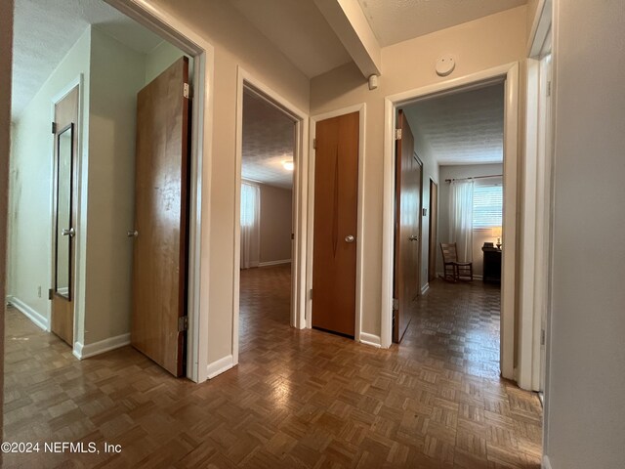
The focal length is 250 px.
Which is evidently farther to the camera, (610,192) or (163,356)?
(163,356)

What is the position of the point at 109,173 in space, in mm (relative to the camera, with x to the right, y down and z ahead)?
(-1636, -493, 2016)

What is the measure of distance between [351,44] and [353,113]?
1.86 ft

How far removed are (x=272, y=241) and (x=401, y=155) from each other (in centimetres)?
579

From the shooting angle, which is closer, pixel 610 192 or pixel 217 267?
pixel 610 192

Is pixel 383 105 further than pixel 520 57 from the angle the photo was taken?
Yes

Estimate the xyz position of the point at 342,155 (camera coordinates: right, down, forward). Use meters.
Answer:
(0.28, -0.73, 2.32)

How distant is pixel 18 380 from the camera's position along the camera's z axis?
1.58 metres

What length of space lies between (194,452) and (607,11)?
2.04 m

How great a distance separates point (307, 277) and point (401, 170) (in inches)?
53.1

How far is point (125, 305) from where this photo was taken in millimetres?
2111

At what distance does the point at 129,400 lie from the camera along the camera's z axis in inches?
55.9

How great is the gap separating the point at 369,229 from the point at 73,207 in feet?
8.02

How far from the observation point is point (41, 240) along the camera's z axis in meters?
2.48

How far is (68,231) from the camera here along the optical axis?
6.67 ft

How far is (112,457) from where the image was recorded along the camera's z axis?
1064mm

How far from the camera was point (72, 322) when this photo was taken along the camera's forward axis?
1998 millimetres

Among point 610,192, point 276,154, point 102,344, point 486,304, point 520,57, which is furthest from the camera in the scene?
point 276,154

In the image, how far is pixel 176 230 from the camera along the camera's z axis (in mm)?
1643

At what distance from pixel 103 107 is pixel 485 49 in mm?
2902

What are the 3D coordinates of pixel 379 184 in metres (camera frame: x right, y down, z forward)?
(0.57, -0.43, 2.14)

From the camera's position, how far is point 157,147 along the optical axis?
6.00 ft

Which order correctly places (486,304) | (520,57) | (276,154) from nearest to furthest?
(520,57), (486,304), (276,154)
